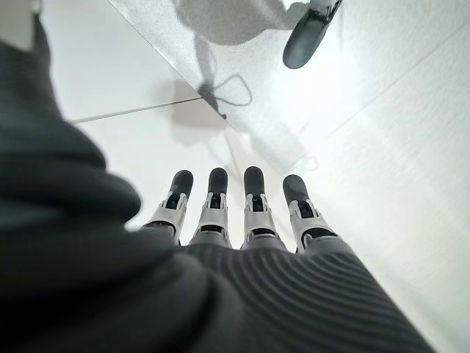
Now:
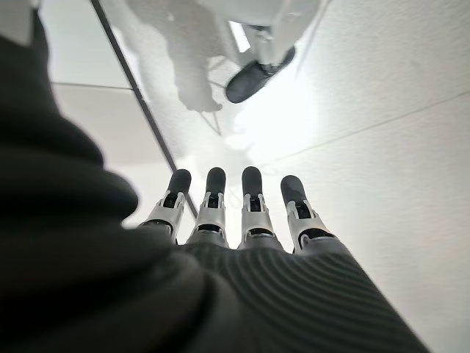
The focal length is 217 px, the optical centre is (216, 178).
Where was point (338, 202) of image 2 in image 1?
[455, 123]
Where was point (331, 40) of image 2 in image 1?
out of view
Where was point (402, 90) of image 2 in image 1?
out of view
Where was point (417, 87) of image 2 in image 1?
out of view
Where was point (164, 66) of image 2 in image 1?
[218, 65]
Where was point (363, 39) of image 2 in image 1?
out of view
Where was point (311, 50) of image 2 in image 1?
out of view
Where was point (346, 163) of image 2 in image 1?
[449, 75]
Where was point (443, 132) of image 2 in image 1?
out of view
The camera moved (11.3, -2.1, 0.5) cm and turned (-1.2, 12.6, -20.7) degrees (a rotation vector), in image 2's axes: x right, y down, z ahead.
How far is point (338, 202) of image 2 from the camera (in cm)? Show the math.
Match in image 1: (455, 123)
Lens distortion: too large to triangulate
Estimated depth ≈ 57.7 cm
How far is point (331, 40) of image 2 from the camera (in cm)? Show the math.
Match in image 1: out of view, so can't triangulate
Estimated depth ≈ 45.1 cm
